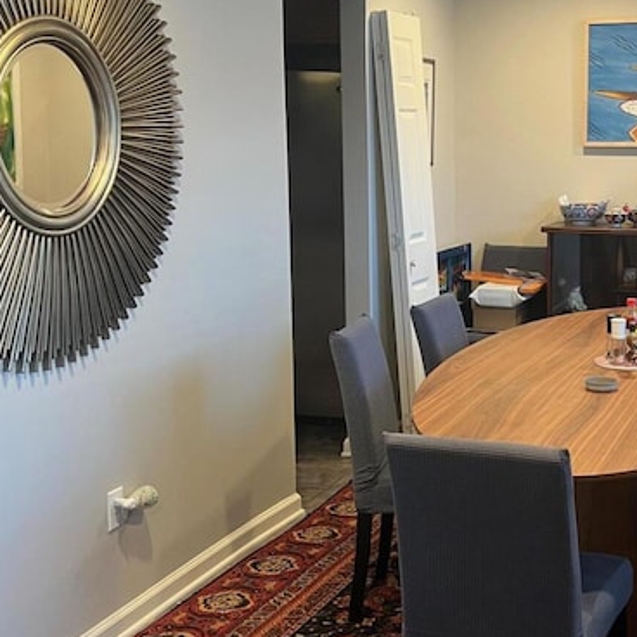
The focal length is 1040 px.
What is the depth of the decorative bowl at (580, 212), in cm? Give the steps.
Endpoints: (560, 213), (606, 213)
True size ≈ 24.2 cm
Apparent size = 606 − 560 = 46 px
Distance = focal length × true size / apparent size = 1040 × 24.2 / 46 = 547.1 cm
